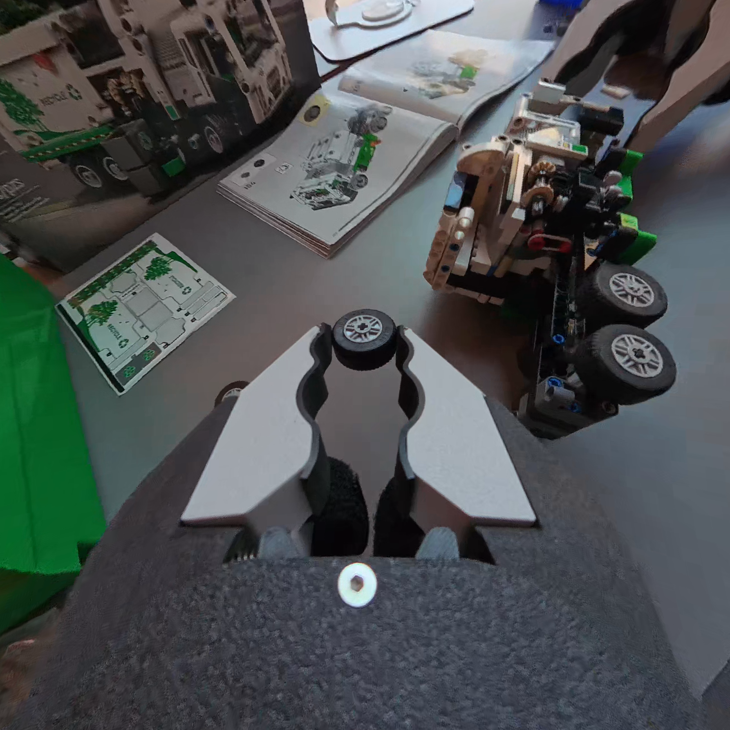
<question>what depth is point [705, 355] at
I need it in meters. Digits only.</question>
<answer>0.192</answer>
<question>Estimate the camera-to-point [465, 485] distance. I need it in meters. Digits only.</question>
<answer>0.069</answer>
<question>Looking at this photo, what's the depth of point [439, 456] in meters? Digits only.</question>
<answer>0.076</answer>
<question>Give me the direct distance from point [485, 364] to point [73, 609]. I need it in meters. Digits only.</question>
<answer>0.209</answer>
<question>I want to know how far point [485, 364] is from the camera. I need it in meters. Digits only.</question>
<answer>0.211</answer>
